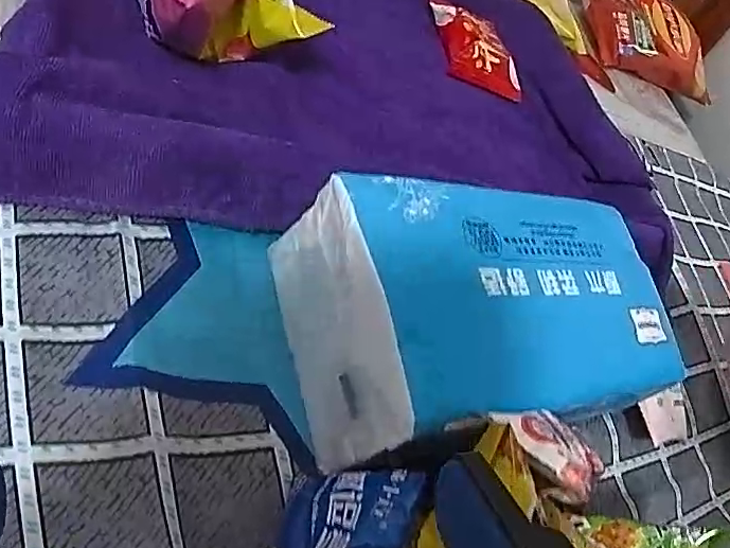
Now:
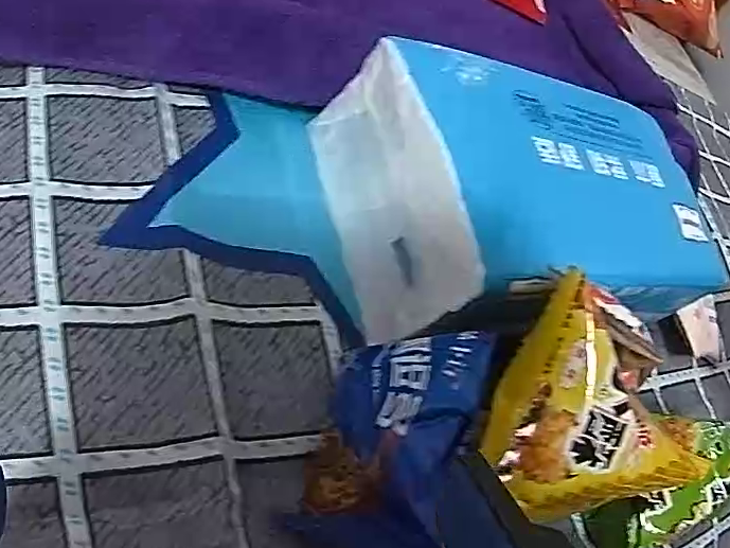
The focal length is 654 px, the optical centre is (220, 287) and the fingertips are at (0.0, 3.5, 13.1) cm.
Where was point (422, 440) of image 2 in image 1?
out of view
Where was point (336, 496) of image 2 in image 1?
out of view
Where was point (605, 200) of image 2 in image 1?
[553, 320]
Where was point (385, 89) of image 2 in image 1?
[334, 228]
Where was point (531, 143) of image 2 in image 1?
[476, 275]
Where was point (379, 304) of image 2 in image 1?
[328, 430]
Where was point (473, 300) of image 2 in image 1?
[405, 442]
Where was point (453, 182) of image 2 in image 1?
[391, 330]
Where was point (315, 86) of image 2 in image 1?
[276, 212]
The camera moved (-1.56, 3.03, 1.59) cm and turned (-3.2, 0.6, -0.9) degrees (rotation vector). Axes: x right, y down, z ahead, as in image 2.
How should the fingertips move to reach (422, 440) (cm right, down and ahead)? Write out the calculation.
In image 1: out of view, so can't triangulate
Depth ≈ 14.2 cm
Right of the camera ≈ 4.6 cm
Down from the camera ≈ 3.5 cm
Offset = (right, down, depth) - fingertips = (4.6, 3.5, 14.2) - (0.0, 3.5, 13.1) = (4.6, 0.0, 1.1) cm
Between the fingers? maybe
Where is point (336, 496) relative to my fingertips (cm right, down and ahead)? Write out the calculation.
In image 1: out of view, so can't triangulate
Depth ≈ 15.5 cm
Right of the camera ≈ 2.9 cm
Down from the camera ≈ 5.2 cm
Offset = (right, down, depth) - fingertips = (2.9, 5.2, 15.5) - (0.0, 3.5, 13.1) = (2.9, 1.7, 2.4) cm
Between the fingers? no
